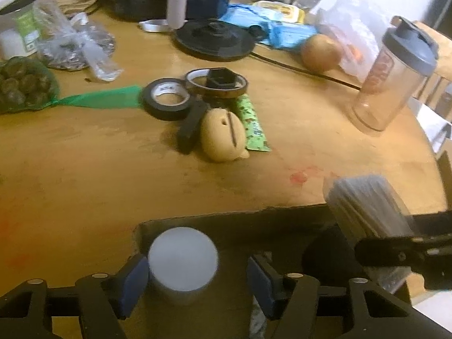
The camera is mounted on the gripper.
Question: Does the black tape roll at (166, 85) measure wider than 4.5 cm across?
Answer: yes

